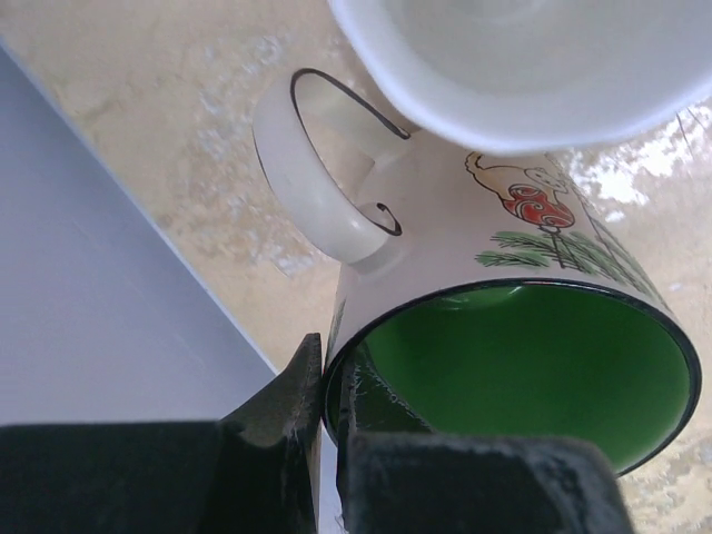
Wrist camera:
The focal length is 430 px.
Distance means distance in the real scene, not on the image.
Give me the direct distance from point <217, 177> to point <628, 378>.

201 mm.

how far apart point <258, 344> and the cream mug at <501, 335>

166 mm.

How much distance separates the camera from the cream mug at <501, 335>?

179 mm.

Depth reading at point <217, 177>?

225 mm.

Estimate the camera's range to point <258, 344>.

286 mm.

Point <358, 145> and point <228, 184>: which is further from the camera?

Point <228, 184>.

